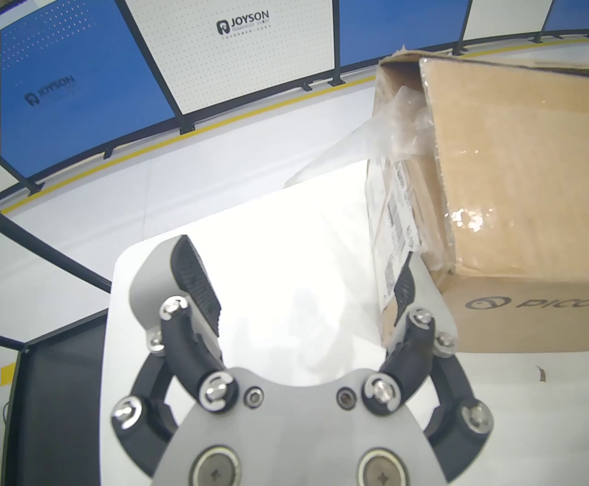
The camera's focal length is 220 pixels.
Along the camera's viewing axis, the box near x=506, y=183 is 4.0 in out.
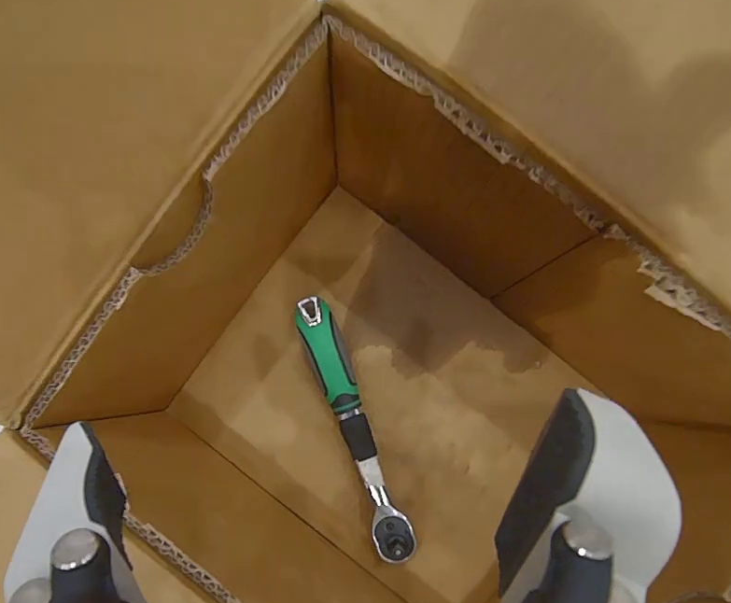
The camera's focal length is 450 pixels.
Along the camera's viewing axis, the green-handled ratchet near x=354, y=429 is 12.2 in out.
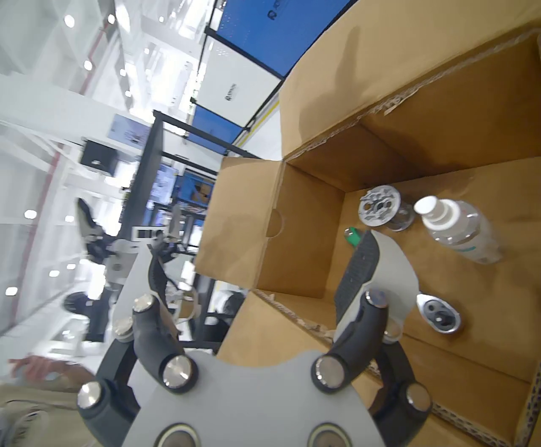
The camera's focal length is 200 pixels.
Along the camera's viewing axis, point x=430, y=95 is 6.3 in out.
